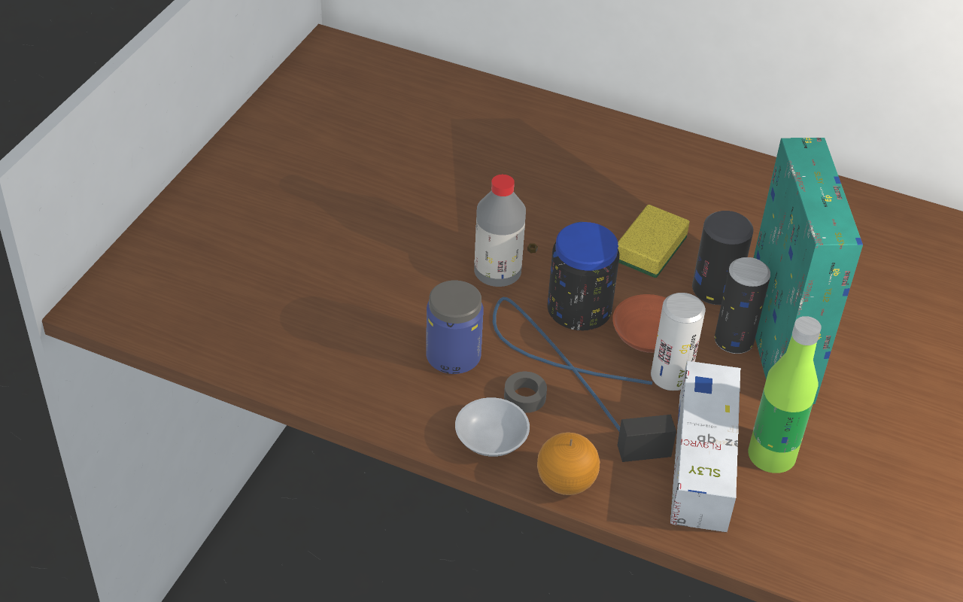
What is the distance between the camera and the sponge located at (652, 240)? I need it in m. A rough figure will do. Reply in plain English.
2.0 meters or so.

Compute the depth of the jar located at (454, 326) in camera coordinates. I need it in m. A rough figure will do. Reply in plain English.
It's roughly 1.8 meters from the lens.

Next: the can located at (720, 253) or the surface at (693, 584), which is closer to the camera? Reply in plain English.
The can located at (720, 253).

